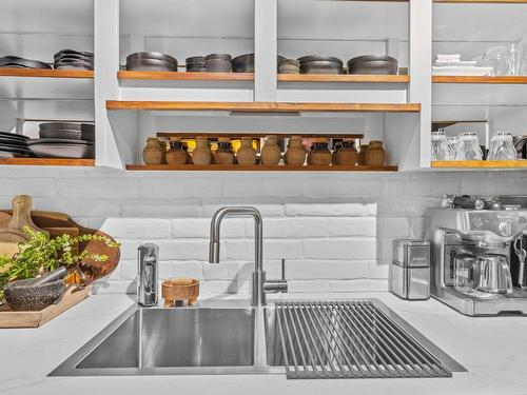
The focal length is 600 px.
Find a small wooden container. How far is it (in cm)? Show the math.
Position in the image: (179, 291)
Opposite edges: (161, 294), (198, 288)
Size in pixels = √((198 - 161)² + (294 - 288)²) = 37 px
Real size ≈ 9.1 cm
Distance from the camera = focal length × real size / size in pixels = 600 × 9.1 / 37 = 147.6 cm
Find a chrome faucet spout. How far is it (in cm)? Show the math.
Position in the image: (257, 249)
Opposite edges: (225, 208), (265, 303)
Size in pixels = √((265 - 225)² + (303 - 208)²) = 103 px
Real size ≈ 25.6 cm
Distance from the camera = focal length × real size / size in pixels = 600 × 25.6 / 103 = 149.1 cm
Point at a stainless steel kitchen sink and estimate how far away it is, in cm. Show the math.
Position in the image: (261, 343)
Opposite edges: (50, 375), (451, 359)
Size in pixels = √((451 - 50)² + (375 - 359)²) = 401 px
Real size ≈ 93.3 cm
Distance from the camera = focal length × real size / size in pixels = 600 × 93.3 / 401 = 139.6 cm
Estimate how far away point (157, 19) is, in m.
1.481
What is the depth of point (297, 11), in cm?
143.4
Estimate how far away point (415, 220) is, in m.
1.637
